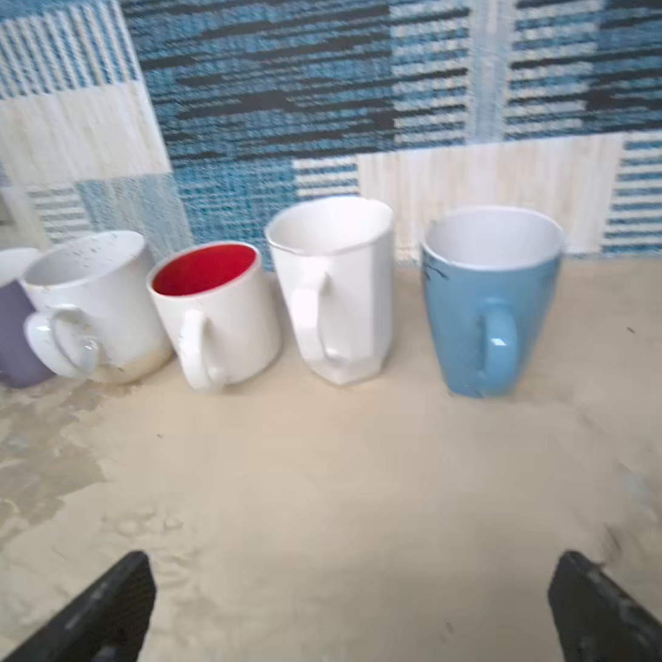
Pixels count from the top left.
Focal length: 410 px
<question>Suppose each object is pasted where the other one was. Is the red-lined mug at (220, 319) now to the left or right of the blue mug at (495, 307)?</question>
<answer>Right</answer>
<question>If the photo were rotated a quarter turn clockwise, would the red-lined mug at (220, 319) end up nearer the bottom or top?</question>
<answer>Top</answer>
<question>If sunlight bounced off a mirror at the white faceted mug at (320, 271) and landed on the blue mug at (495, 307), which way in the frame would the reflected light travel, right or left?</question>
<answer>Right</answer>
